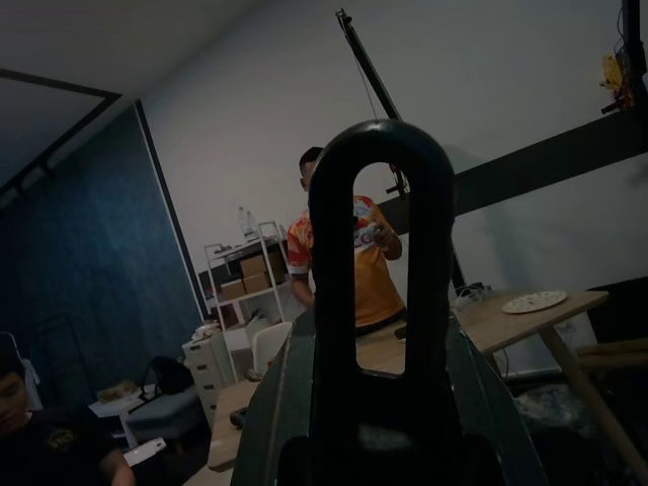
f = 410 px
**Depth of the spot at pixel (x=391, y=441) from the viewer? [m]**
It's about 0.077 m away.

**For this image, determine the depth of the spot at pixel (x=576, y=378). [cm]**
It's 108.1 cm away.

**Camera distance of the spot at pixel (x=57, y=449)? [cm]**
Its depth is about 110.3 cm.

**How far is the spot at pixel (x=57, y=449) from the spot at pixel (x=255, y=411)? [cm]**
Around 134.9 cm, point to point.

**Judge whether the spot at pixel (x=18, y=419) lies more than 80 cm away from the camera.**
yes

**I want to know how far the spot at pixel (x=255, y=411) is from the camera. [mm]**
The depth is 79 mm.

